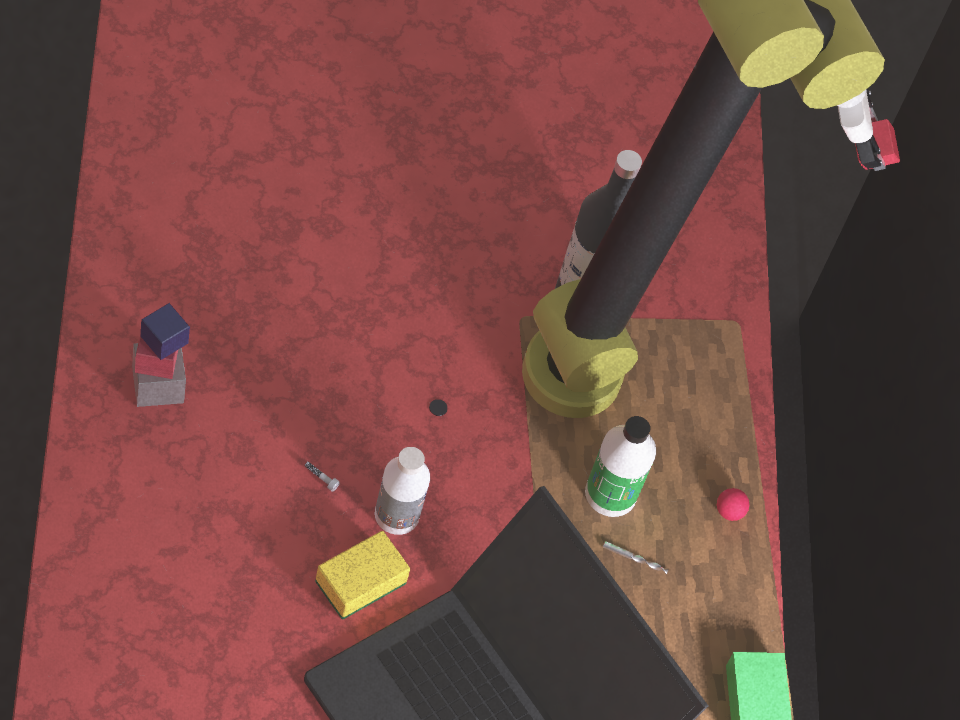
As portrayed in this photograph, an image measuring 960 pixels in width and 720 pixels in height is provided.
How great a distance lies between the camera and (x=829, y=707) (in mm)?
4037

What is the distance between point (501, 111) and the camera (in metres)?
3.429

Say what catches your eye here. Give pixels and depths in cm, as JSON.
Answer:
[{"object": "block", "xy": [165, 331], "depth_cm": 301.7}, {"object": "coin", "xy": [438, 407], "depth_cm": 318.1}]

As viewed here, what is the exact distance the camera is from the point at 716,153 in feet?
9.207

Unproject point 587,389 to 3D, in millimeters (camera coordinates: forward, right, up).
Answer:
(3159, 132, -36)

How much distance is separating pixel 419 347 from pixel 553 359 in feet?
0.596

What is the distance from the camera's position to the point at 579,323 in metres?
3.085

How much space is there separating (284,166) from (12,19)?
1399mm

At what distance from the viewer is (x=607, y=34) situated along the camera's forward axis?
3522 mm

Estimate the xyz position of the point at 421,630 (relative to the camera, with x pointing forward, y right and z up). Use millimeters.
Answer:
(3013, -68, -316)

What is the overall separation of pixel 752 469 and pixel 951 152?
709 mm

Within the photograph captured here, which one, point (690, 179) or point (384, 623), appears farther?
point (384, 623)

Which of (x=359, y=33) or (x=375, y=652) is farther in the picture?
(x=359, y=33)

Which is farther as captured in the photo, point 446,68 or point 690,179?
point 446,68

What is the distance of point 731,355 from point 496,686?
0.570 m

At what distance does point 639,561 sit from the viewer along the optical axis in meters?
3.109

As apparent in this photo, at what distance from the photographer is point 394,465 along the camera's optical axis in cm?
299.8

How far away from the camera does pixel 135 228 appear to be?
10.669 ft
